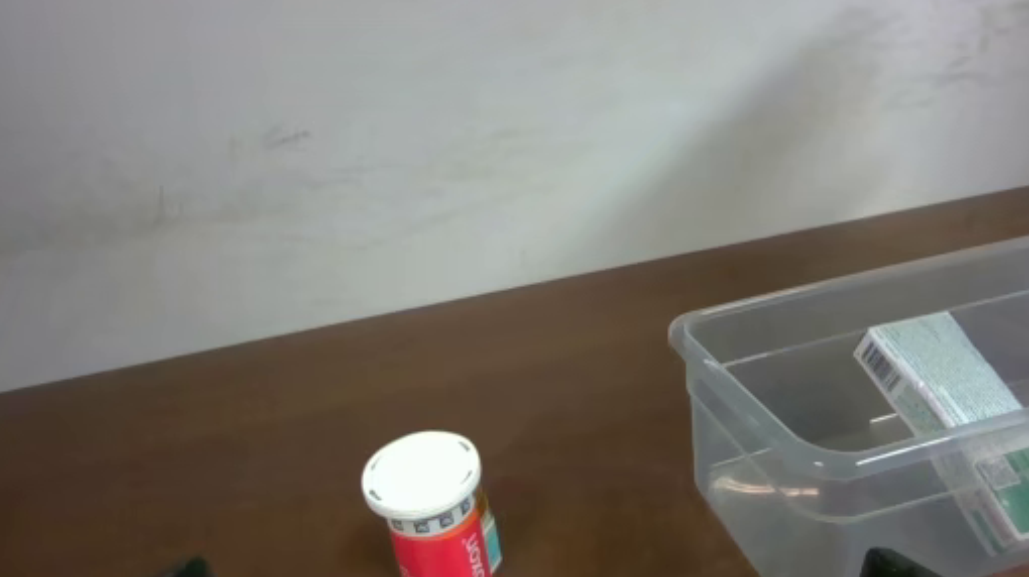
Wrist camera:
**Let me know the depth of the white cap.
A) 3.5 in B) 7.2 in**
B) 7.2 in

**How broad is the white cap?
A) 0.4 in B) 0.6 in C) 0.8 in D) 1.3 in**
D) 1.3 in

